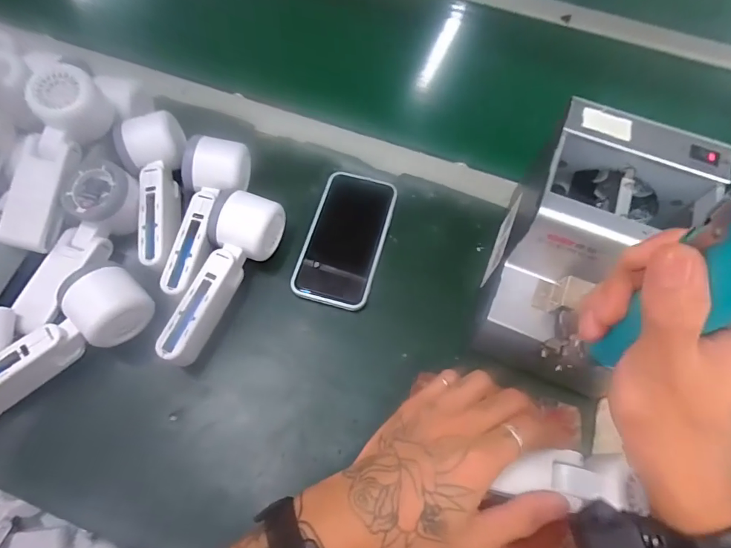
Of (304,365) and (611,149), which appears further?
(304,365)

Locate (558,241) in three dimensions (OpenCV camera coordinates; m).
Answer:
(0.135, -0.023, 0.307)

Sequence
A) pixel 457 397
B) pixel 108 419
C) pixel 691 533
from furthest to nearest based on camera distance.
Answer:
1. pixel 108 419
2. pixel 457 397
3. pixel 691 533

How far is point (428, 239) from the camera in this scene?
1.463ft

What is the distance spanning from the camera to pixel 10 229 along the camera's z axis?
0.369 meters

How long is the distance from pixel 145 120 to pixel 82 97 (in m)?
0.051

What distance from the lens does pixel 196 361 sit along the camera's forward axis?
381 mm

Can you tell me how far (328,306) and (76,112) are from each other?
277 millimetres

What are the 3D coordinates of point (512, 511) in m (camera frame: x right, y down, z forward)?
(0.090, 0.145, 0.269)

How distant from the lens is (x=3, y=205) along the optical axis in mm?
376

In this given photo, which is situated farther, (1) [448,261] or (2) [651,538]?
(1) [448,261]

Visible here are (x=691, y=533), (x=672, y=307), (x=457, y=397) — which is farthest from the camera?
(x=457, y=397)

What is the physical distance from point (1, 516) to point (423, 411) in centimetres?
59.9

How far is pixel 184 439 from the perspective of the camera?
0.360m

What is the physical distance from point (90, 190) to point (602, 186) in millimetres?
437

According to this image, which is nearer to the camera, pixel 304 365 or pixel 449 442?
pixel 449 442

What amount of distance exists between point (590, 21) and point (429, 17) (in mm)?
225

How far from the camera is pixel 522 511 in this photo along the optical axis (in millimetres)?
268

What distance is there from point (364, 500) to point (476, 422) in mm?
86

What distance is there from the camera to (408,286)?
0.428 meters

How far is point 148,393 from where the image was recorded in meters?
0.365

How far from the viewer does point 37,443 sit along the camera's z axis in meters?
0.335

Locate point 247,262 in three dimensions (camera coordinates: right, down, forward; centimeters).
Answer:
(-11.2, -1.1, 41.9)
